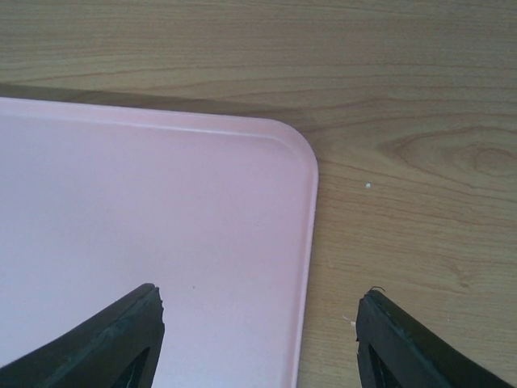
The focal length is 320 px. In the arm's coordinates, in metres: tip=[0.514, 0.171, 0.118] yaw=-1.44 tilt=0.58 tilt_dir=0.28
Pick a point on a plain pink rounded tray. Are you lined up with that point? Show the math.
Plain pink rounded tray: pixel (121, 198)
Going straight down, the gripper lands at: (278, 269)
Error right in the picture ≈ -0.104 m
Error up in the picture ≈ 0.043 m
Picture right, in the arm's axes = (cos(yaw), sin(yaw)) = (cos(-1.44), sin(-1.44)) = (0.130, -0.991)
Picture up, in the arm's axes = (-sin(yaw), cos(yaw)) = (0.991, 0.130)
Move = error right * picture right + error up * picture up = -0.104 * (0.130, -0.991) + 0.043 * (0.991, 0.130) = (0.029, 0.109) m
Target = tip + move = (0.514, 0.171) + (0.029, 0.109) = (0.543, 0.280) m
Distance to move = sqrt(0.029^2 + 0.109^2) = 0.113 m
Lined up (within 0.02 m)? 0.113 >= 0.02, so no
